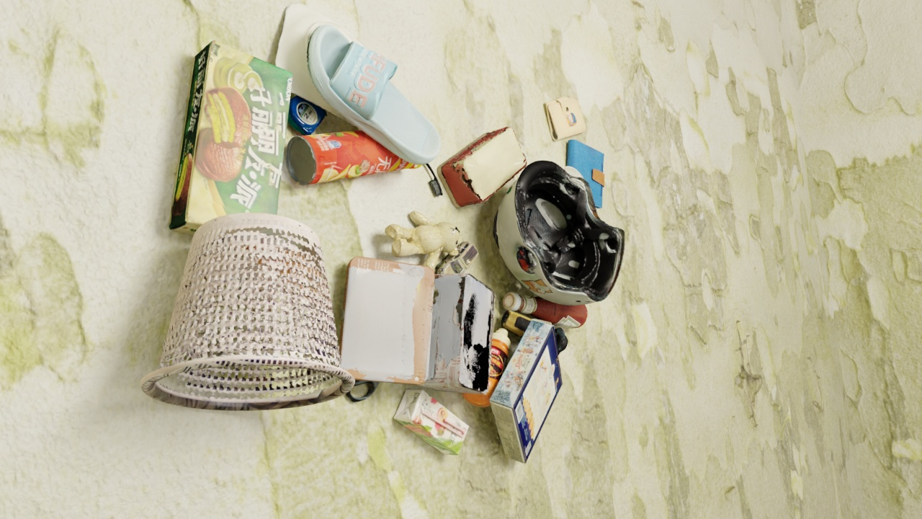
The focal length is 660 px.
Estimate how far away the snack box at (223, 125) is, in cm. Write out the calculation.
Edge pixels: (215, 41), (187, 231)
Real span across the view ≈ 24.5 cm
Apparent span = sqrt((215 - 187)^2 + (231 - 41)^2) = 192 px
Distance from the camera = focal length * real span / apparent span = 660 * 24.5 / 192 = 84.2 cm
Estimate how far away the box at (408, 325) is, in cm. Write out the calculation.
Edge pixels: (343, 312), (492, 331)
Real span across the view ≈ 22.6 cm
Apparent span = sqrt((492 - 343)^2 + (331 - 312)^2) = 150 px
Distance from the camera = focal length * real span / apparent span = 660 * 22.6 / 150 = 99.4 cm
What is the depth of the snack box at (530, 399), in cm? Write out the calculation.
Edge pixels: (554, 330), (501, 445)
Real span across the view ≈ 22.0 cm
Apparent span = sqrt((554 - 501)^2 + (445 - 330)^2) = 127 px
Distance from the camera = focal length * real span / apparent span = 660 * 22.0 / 127 = 114.3 cm
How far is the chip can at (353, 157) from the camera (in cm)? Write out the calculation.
Edge pixels: (291, 177), (417, 165)
Real span across the view ≈ 18.9 cm
Apparent span = sqrt((417 - 291)^2 + (177 - 165)^2) = 127 px
Distance from the camera = focal length * real span / apparent span = 660 * 18.9 / 127 = 98.2 cm
